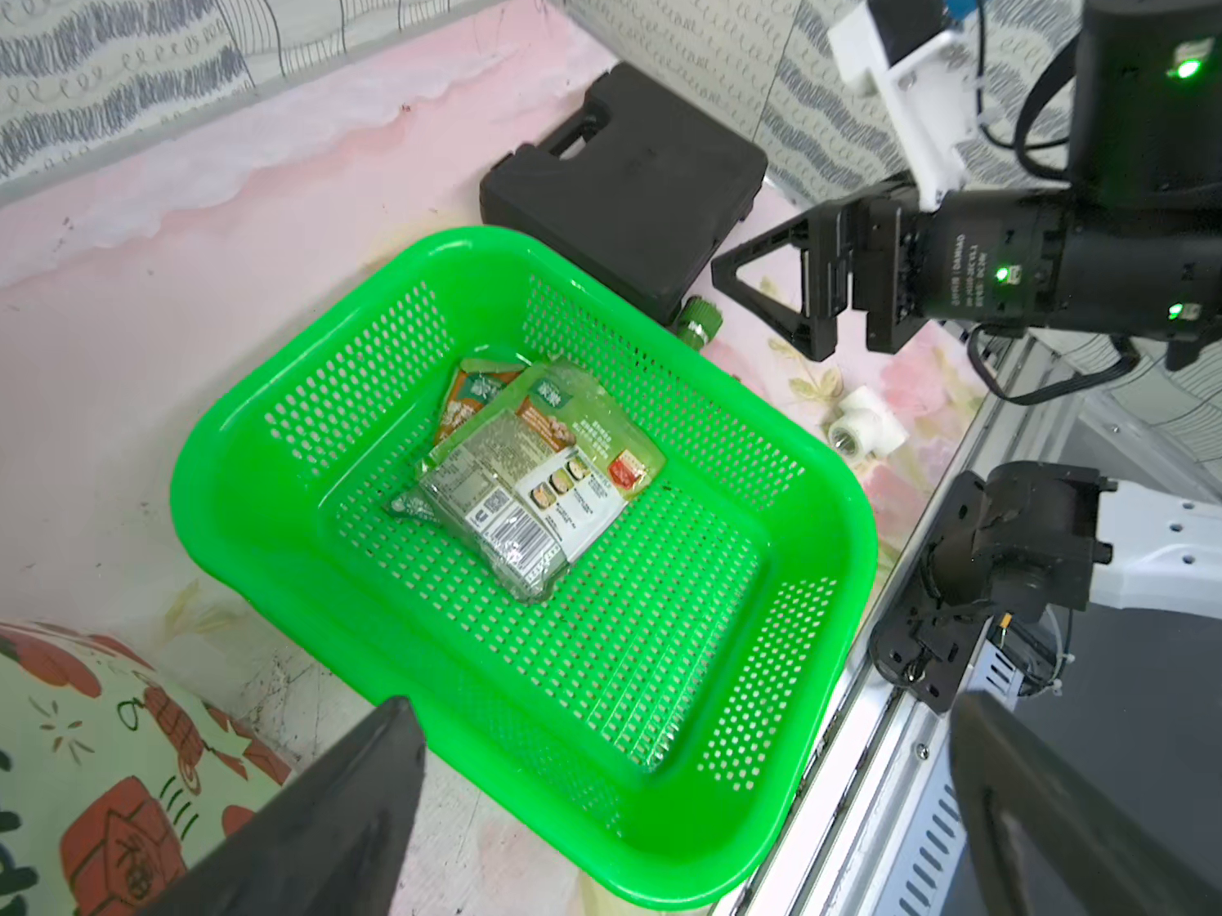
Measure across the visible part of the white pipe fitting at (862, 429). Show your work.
Real size ≈ 6.1 cm
Edges: (840, 400), (884, 456)
Size in pixels = sqrt((884 - 840)^2 + (456 - 400)^2) = 71 px
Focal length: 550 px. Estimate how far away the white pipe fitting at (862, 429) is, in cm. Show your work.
Depth = focal length * real size / size in pixels = 550 * 6.1 / 71 = 47.3 cm
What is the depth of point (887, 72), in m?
0.230
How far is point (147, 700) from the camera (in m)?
0.218
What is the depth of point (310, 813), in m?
0.069
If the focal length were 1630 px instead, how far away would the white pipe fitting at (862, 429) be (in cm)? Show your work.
Depth = focal length * real size / size in pixels = 1630 * 6.1 / 71 = 140.0 cm
